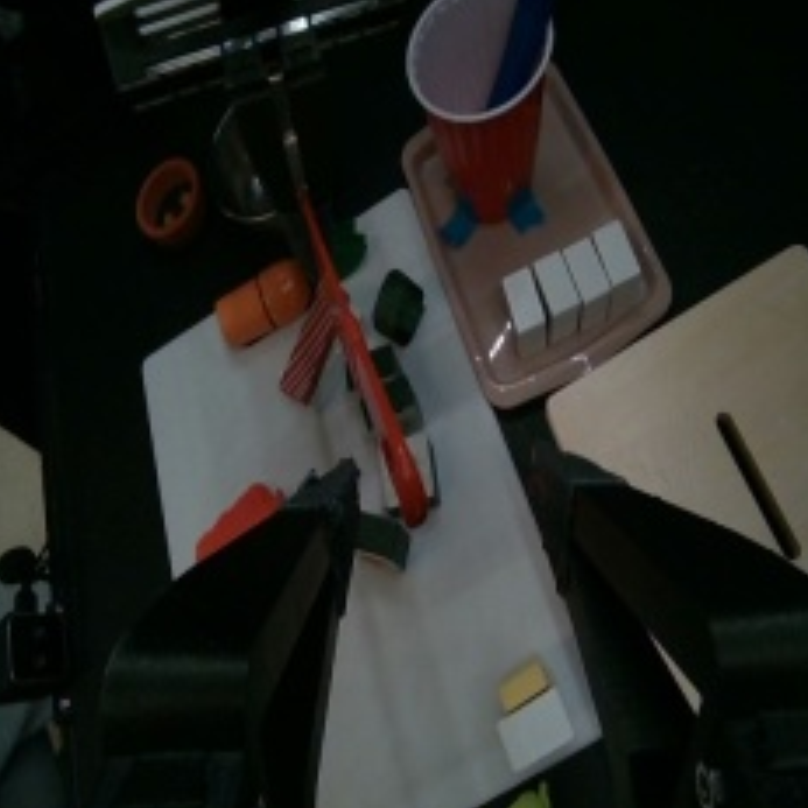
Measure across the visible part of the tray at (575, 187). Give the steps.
True size ≈ 14.6 cm
Edges: (442, 282), (624, 194)
Apparent size = √((624 − 442)² + (282 − 194)²) = 202 px
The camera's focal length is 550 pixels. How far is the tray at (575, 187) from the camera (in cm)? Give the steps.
Depth = focal length × true size / apparent size = 550 × 14.6 / 202 = 39.8 cm
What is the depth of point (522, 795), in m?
0.322
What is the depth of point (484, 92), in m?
0.423
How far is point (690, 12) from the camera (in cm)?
46.0
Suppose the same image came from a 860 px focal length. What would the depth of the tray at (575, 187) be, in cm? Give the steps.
Depth = focal length × true size / apparent size = 860 × 14.6 / 202 = 62.2 cm
